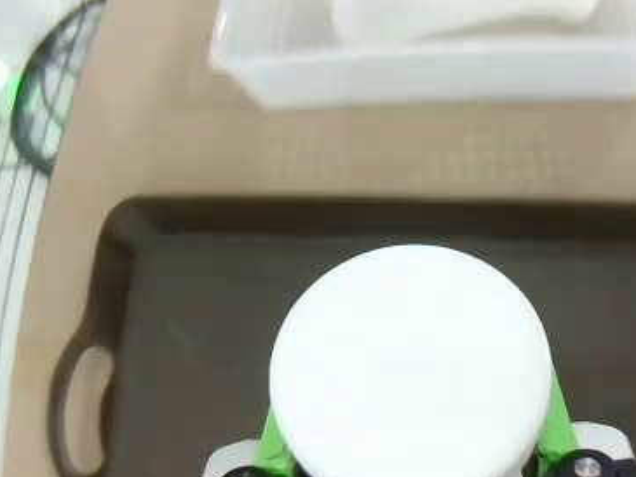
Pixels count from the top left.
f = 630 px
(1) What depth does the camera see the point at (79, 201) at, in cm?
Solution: 46.6 centimeters.
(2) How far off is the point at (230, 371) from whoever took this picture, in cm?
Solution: 38.8 centimeters.
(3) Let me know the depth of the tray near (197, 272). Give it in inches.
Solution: 16.3 inches.
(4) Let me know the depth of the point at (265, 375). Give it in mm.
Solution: 381 millimeters.
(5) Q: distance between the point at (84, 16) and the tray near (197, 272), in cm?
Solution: 47.9 centimeters.
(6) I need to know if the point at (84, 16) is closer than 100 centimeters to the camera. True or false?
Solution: True.
